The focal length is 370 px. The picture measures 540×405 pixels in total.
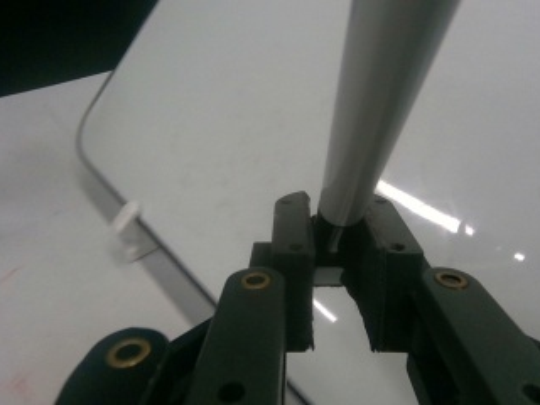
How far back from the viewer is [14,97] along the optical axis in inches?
16.96

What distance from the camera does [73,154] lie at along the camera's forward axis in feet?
1.110

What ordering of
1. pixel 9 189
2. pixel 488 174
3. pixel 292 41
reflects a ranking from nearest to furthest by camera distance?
pixel 488 174
pixel 292 41
pixel 9 189

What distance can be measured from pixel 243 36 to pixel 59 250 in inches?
7.09

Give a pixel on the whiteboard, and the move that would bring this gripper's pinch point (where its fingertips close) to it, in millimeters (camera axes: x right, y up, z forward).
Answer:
[532,169], offset (71, 18, 5)

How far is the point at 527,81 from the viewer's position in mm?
125

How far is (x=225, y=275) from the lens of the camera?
17.5 centimetres

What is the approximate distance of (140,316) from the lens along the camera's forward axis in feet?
0.682

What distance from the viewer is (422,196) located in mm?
135

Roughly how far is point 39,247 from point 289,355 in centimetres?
19.4

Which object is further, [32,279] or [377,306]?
[32,279]

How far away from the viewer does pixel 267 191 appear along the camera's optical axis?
17.6 cm

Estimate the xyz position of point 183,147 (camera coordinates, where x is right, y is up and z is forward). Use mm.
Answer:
(-50, 32, 219)

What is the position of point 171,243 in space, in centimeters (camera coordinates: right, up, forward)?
(-5.2, -2.2, 20.1)

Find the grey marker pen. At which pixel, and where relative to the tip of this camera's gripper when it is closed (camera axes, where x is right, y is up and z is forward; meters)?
[380, 102], offset (-0.001, 0.021, -0.059)

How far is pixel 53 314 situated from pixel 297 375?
0.488 ft

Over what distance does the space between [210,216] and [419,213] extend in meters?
0.104

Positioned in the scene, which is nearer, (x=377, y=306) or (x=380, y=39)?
(x=380, y=39)

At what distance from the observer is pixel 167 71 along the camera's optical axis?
0.822 feet
